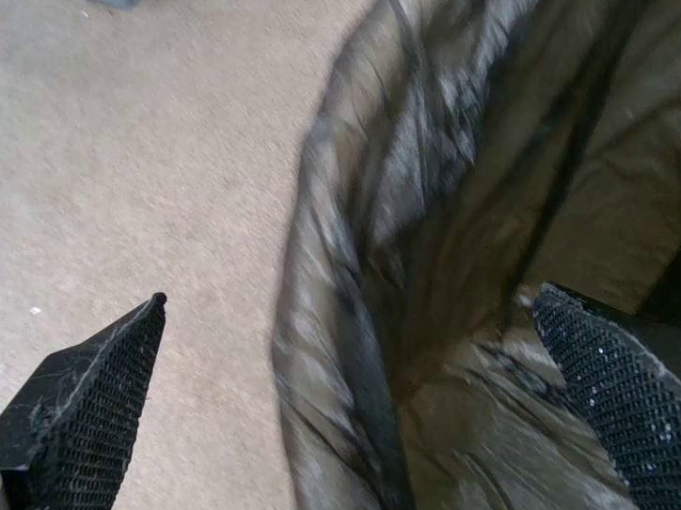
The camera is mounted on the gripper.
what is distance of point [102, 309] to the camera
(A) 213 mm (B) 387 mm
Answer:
(B)
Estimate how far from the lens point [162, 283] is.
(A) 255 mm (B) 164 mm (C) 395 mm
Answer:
(C)
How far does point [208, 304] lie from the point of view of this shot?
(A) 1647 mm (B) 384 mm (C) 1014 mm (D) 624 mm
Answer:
(B)
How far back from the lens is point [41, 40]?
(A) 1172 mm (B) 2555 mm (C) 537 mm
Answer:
(C)
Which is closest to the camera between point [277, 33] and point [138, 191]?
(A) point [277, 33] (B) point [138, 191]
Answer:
(B)
